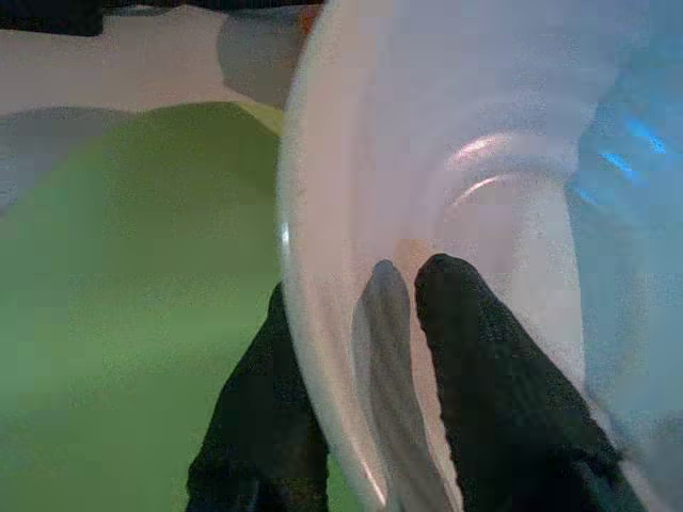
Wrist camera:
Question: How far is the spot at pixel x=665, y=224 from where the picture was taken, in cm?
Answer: The spot at pixel x=665, y=224 sits about 12.5 cm away.

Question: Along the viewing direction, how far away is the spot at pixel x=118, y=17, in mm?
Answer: I'd say 279 mm.

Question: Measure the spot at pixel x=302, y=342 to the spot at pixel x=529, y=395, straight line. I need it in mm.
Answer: They're about 33 mm apart.

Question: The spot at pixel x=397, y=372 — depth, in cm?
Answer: 8.5 cm, roughly.

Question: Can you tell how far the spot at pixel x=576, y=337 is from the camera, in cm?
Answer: 12.4 cm from the camera.

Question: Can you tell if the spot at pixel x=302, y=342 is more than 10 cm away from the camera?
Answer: No

